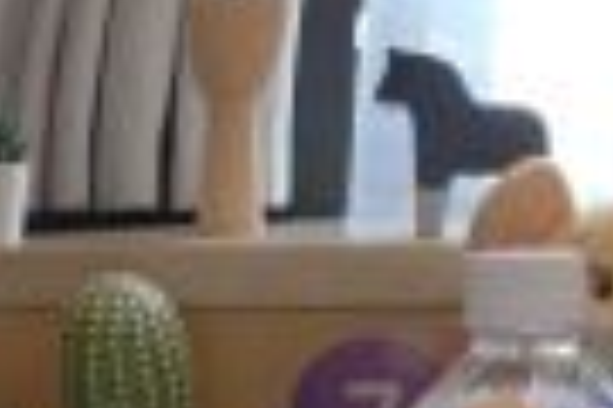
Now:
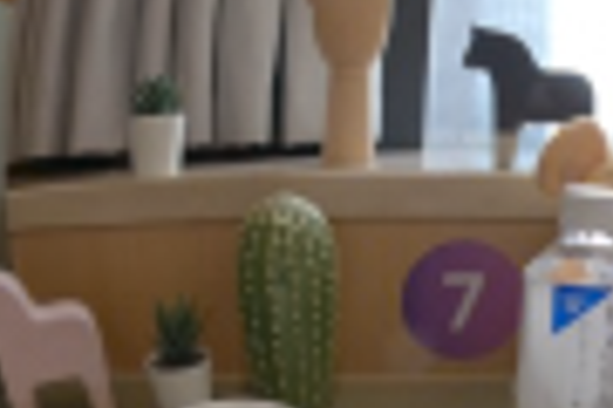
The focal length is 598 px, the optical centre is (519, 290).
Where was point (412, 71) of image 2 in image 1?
[335, 127]
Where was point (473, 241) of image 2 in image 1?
[385, 337]
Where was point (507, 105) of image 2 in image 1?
[431, 151]
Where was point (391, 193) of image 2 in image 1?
[275, 271]
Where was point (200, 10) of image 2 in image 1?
[85, 46]
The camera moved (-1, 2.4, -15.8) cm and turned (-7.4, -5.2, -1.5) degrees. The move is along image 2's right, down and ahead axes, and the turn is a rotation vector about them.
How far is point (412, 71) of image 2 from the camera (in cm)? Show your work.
In image 1: (335, 127)
Lens distortion: too large to triangulate
Depth ≈ 97.2 cm
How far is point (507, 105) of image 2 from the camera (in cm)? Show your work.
In image 1: (431, 151)
Lens distortion: too large to triangulate
Depth ≈ 60.2 cm
